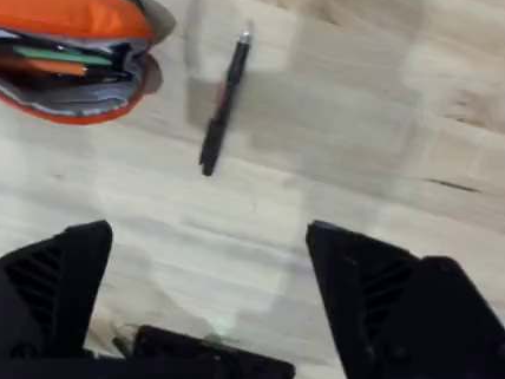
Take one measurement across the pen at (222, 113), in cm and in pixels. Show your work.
True span ≈ 13.9 cm
Edges: (203, 173), (250, 26)
Apparent span = sqrt((250 - 203)^2 + (173 - 26)^2) = 154 px
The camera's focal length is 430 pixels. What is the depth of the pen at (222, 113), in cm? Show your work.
Distance = focal length * true span / apparent span = 430 * 13.9 / 154 = 38.8 cm
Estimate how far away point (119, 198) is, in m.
0.451
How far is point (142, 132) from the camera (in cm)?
41.4
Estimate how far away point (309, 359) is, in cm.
53.3
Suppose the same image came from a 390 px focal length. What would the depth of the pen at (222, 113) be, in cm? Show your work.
Distance = focal length * true span / apparent span = 390 * 13.9 / 154 = 35.2 cm
